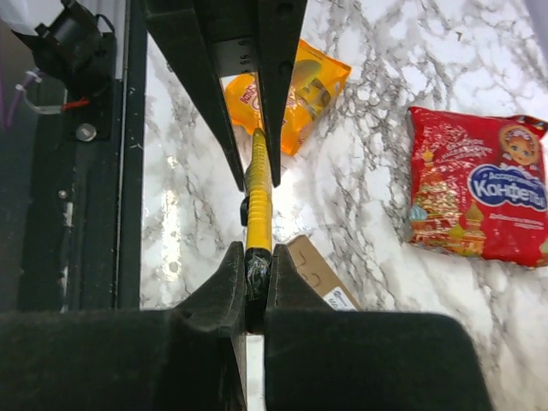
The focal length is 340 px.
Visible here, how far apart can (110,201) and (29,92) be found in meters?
0.23

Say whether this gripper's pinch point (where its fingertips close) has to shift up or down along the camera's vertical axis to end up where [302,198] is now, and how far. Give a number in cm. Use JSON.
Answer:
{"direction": "up", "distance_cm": 3.3}

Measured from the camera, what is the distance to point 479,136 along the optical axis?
0.49m

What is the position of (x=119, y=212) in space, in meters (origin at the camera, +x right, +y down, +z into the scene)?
(-0.232, 0.008, 0.494)

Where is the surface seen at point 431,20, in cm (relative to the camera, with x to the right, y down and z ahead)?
(28.5, -34.3, 61.2)

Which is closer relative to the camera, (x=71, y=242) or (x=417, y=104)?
(x=71, y=242)

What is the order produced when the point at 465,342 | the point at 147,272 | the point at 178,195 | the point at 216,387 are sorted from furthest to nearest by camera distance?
the point at 178,195
the point at 147,272
the point at 216,387
the point at 465,342

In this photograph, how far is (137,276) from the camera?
1.536 feet

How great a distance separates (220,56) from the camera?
19.5cm

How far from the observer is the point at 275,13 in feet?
0.47

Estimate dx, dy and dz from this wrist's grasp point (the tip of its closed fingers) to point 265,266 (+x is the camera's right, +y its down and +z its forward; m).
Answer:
(0.002, 0.001, -0.033)

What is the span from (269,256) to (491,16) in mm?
742

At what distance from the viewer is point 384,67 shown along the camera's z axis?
58.0 centimetres

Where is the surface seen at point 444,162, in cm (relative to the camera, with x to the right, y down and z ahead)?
(24.7, -6.6, 48.9)

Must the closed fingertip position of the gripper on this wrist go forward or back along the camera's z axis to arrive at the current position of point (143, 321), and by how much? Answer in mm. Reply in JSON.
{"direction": "back", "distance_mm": 114}

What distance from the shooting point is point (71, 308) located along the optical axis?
0.45m

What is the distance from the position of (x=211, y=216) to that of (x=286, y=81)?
1.124ft

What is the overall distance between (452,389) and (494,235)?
514 millimetres

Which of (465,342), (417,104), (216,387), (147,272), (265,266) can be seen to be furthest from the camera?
(417,104)

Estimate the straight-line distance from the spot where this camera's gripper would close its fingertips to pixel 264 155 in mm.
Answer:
66

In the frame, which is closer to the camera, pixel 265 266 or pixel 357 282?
pixel 265 266

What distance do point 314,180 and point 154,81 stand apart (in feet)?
1.02

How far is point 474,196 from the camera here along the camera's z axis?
46.4 cm

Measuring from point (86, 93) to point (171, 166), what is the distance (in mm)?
181

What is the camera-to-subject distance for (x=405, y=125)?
55.0 cm

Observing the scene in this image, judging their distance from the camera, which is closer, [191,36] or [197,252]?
[191,36]

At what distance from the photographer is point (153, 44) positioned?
0.57 metres
